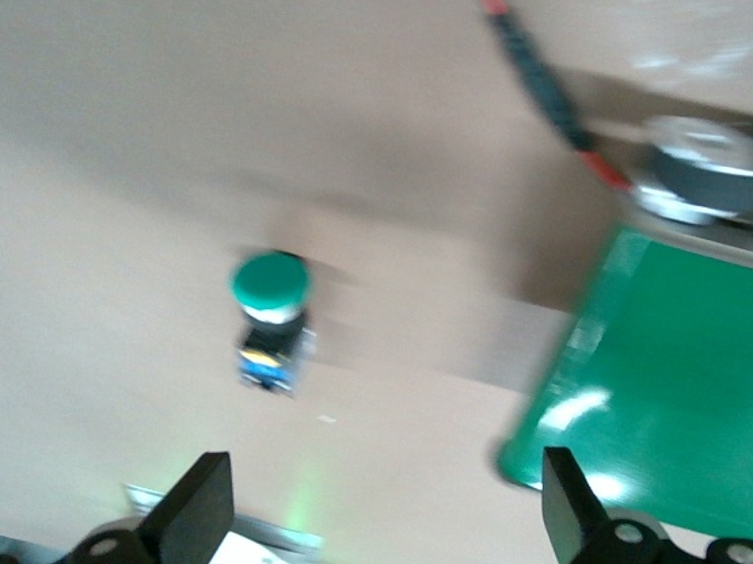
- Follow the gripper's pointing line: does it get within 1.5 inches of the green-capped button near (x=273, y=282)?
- No.
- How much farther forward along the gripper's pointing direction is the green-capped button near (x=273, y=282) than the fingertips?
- About 98 millimetres.
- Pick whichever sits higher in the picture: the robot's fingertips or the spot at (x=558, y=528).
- The robot's fingertips.
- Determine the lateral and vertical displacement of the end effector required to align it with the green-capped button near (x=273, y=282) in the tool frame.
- Left: 64 millimetres, up: 44 millimetres.
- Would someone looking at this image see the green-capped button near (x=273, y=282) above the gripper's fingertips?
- Yes.
